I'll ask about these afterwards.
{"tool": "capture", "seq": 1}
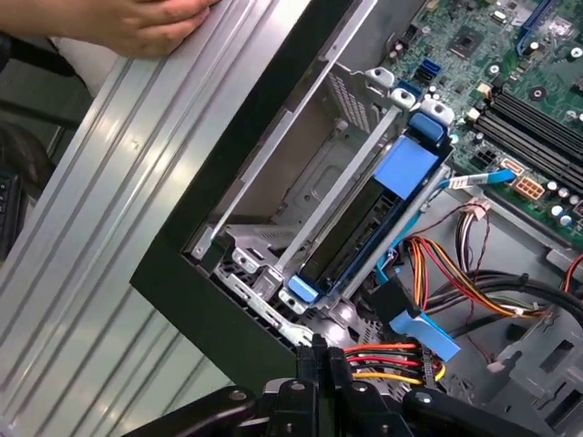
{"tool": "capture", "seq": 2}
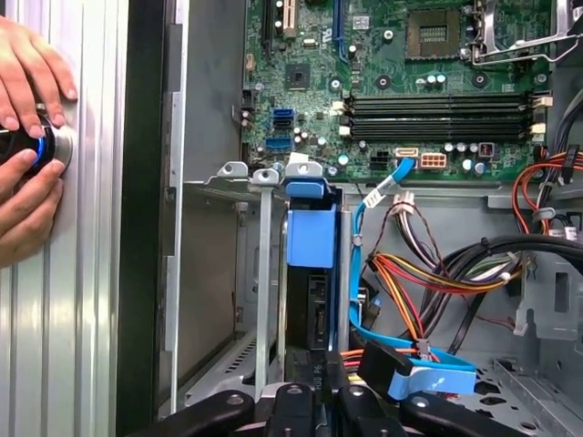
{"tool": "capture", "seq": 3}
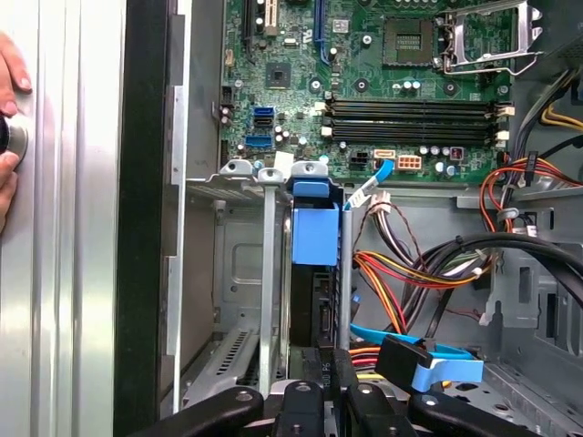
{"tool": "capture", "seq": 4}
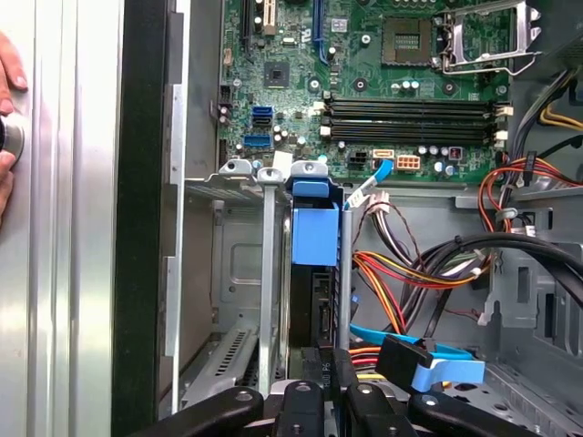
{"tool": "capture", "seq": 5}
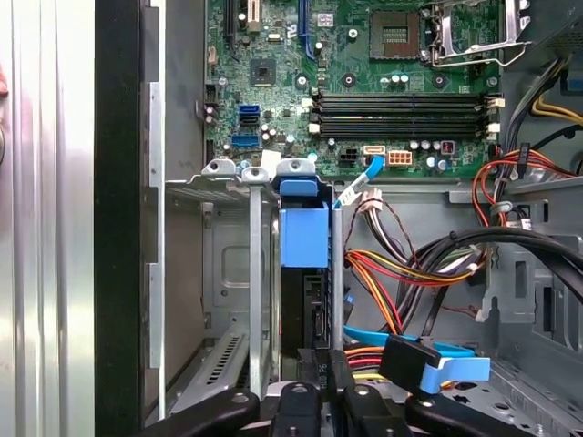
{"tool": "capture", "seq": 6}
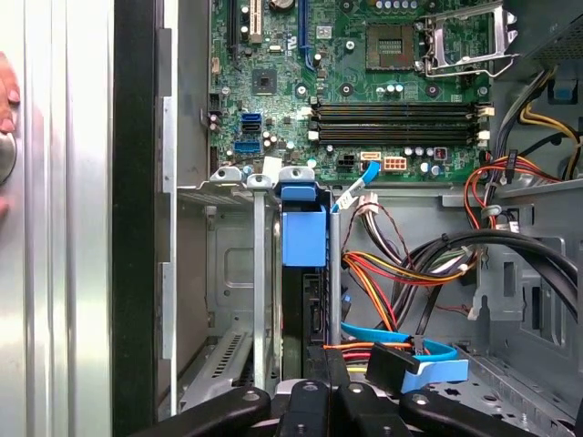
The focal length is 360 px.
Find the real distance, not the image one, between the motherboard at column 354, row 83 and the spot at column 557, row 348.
251 mm
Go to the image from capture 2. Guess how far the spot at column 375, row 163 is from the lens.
296 mm
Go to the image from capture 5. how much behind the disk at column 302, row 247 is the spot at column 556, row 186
66 mm
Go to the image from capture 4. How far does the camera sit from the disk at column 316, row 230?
168 mm
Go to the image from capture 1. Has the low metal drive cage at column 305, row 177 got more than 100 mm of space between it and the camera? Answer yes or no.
yes
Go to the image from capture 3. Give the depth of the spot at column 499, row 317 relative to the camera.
269 mm
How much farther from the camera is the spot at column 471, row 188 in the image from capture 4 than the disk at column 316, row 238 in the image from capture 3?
144 mm
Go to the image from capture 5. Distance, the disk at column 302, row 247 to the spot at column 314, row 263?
9 mm
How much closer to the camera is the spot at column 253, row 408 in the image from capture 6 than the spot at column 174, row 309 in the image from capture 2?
66 mm
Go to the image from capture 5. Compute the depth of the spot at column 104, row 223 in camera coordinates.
146 mm
